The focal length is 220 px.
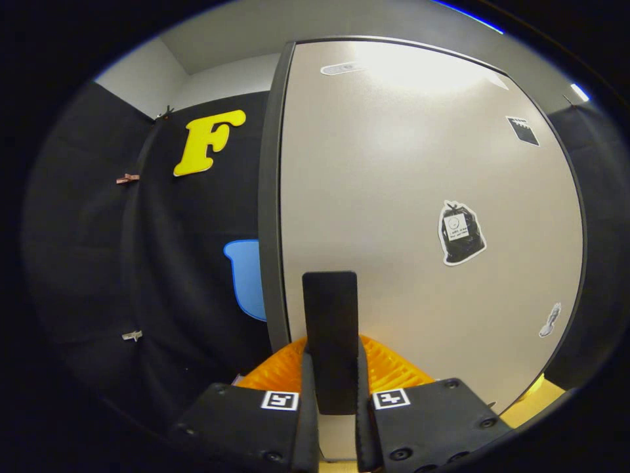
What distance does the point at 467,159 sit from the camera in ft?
0.434

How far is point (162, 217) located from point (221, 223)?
9.25 inches

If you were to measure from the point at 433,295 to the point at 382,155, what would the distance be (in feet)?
0.423

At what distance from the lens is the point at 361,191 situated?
0.484ft

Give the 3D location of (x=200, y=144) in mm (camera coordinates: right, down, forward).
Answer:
(-453, -405, 654)

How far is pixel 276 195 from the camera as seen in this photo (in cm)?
15.8

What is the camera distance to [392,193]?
0.472ft

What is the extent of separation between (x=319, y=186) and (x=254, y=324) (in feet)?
2.142

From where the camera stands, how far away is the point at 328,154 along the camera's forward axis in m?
0.153

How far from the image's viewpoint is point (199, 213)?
0.620 metres

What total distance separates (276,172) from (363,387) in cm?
17.0

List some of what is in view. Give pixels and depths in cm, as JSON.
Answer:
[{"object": "dark upright handle", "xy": [330, 328], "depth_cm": 11.0}, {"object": "cabinet", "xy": [422, 197], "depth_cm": 13.9}]

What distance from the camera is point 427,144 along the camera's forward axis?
14.0cm

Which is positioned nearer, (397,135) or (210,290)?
(397,135)

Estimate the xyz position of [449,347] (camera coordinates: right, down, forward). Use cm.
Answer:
(11.4, 10.9, 12.9)

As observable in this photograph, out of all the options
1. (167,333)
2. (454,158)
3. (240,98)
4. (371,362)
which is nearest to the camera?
(371,362)

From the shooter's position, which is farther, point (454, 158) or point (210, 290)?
point (210, 290)

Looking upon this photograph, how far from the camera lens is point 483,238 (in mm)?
128
